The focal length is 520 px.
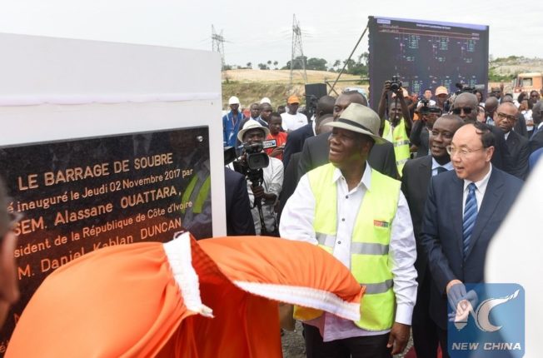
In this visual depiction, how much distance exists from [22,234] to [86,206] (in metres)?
0.23

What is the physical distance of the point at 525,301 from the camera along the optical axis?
186cm

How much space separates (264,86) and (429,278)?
120 ft

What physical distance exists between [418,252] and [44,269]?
2400 millimetres

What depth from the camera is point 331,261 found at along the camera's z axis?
172 cm

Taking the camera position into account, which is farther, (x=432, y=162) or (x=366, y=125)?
(x=432, y=162)

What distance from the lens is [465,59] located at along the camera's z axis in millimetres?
12281

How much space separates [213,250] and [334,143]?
1255 millimetres

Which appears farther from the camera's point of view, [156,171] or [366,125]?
[366,125]

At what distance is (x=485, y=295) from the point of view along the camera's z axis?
2408 millimetres

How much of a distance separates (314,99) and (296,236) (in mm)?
7662

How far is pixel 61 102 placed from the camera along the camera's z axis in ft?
5.16

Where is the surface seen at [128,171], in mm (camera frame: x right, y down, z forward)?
(-503, -28, 1817)

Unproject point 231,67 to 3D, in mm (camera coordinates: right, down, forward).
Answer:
(-4717, -12984, 60312)

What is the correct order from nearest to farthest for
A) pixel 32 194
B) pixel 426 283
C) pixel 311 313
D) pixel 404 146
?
pixel 32 194 → pixel 311 313 → pixel 426 283 → pixel 404 146

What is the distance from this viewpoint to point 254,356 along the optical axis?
1.60 m

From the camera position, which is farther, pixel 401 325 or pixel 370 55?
pixel 370 55

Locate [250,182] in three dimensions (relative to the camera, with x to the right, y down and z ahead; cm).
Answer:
(-16, 3, 389)

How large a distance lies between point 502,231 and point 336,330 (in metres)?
0.87

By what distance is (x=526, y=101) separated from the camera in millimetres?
13852

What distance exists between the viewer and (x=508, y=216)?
2.35 metres

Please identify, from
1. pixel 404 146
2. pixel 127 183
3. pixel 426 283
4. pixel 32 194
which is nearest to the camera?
pixel 32 194

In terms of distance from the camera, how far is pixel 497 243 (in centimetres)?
223
